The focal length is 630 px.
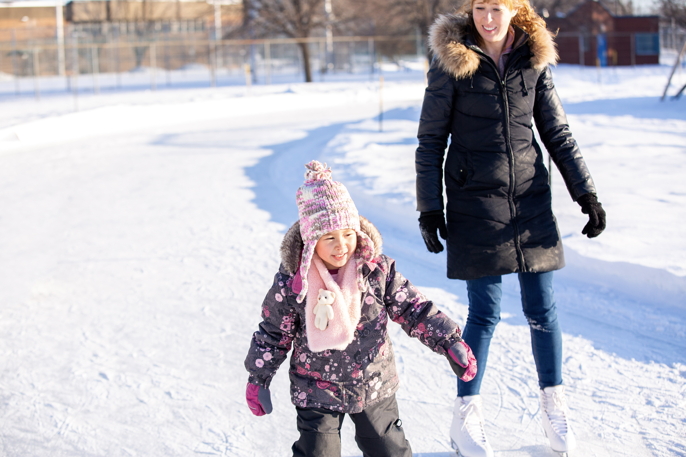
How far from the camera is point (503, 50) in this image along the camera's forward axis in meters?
2.18

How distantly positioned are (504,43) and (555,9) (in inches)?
1544

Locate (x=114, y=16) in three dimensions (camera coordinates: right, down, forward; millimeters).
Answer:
(-14121, -13091, 39031)

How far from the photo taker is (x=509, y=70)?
2.10 meters

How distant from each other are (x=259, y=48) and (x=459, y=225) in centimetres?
2648

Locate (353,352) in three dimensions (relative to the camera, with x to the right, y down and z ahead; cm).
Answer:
(3, 35, 180)

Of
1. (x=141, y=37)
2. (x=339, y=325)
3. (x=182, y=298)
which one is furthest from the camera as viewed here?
(x=141, y=37)

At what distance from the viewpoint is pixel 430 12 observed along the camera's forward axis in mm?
27984

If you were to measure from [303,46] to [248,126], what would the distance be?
1303cm

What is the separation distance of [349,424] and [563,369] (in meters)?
1.02

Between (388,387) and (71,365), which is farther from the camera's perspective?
(71,365)

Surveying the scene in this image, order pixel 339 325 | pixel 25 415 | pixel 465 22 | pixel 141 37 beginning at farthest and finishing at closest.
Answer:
1. pixel 141 37
2. pixel 25 415
3. pixel 465 22
4. pixel 339 325

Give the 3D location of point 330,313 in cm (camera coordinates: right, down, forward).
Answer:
(-3, 23, 173)

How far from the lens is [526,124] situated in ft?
7.06

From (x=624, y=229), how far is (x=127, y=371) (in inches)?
132

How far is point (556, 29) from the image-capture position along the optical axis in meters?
2.53

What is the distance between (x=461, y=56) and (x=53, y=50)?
102ft

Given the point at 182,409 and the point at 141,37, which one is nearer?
the point at 182,409

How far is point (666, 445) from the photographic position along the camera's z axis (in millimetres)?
2199

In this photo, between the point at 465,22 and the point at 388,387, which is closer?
the point at 388,387

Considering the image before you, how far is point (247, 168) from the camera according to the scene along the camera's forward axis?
27.0 ft

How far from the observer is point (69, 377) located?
2963 mm

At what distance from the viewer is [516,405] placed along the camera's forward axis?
2.54 meters
